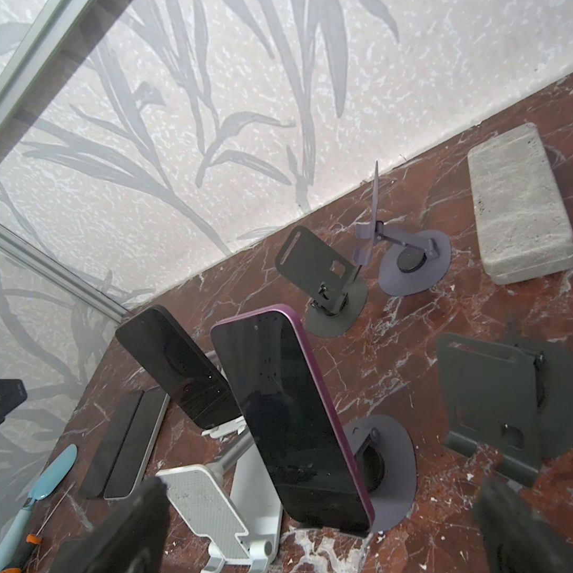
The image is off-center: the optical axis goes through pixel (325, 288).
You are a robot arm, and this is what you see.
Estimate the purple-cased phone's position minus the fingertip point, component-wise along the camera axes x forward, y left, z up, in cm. [10.4, 2.3, 4.1]
